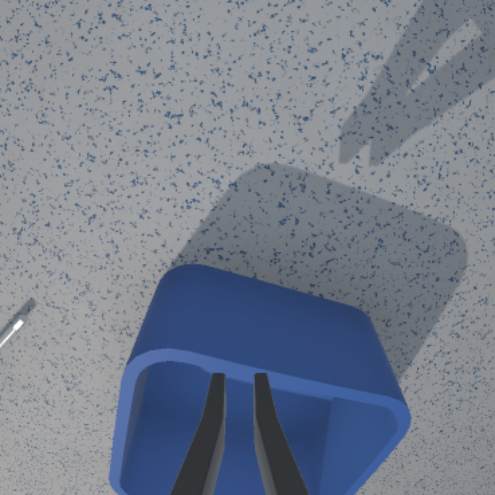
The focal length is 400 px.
| TCP correction for pixel <415, 113> (millimetres) | right: 82, then up: 85 |
| pixel <442, 54> in-plane end effector correction (millimetres) | right: 94, then up: 116 |
| depth to the bin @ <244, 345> (millimetres) | 157 |
| sideways offset of the bin from fingertips (millimetres) | right: 2 |
| forward gap from the fingertips along the gripper's pointing direction to pixel <442, 54> (millimetres) | 86 |
